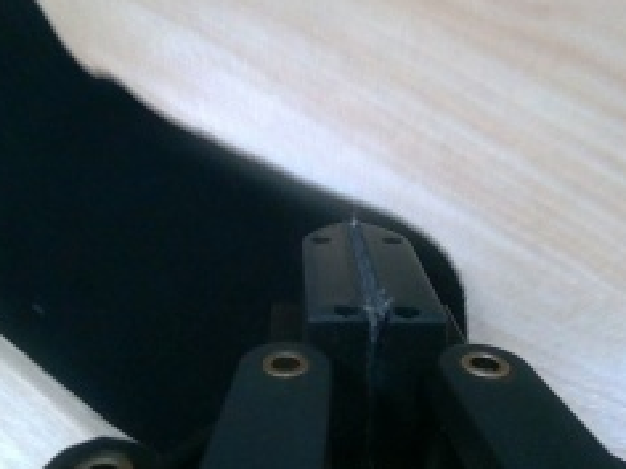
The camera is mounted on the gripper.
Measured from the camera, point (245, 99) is 18.2 cm away.
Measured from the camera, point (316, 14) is 20.0 cm away.
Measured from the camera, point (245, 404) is 6.7 cm away.
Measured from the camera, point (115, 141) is 17.2 cm away.
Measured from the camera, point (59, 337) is 13.5 cm away.
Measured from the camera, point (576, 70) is 18.4 cm away.
